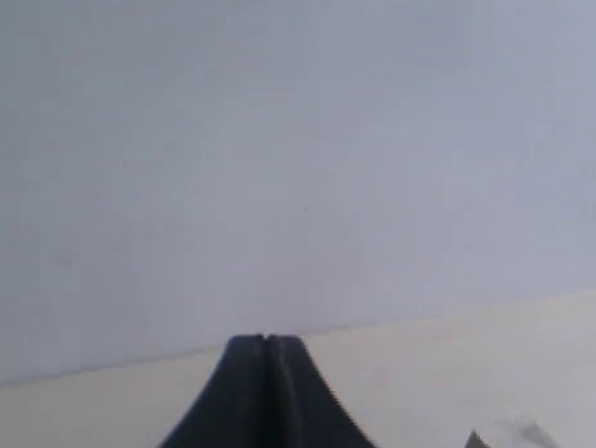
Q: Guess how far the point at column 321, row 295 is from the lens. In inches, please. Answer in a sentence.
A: The camera sees the point at column 321, row 295 at a depth of 27.5 in.
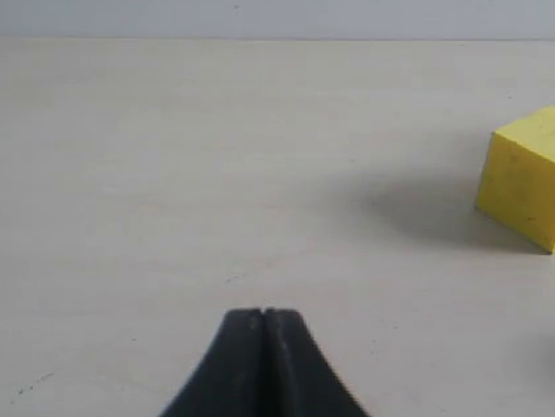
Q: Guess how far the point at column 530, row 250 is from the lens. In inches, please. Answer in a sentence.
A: The camera sees the point at column 530, row 250 at a depth of 16.0 in.
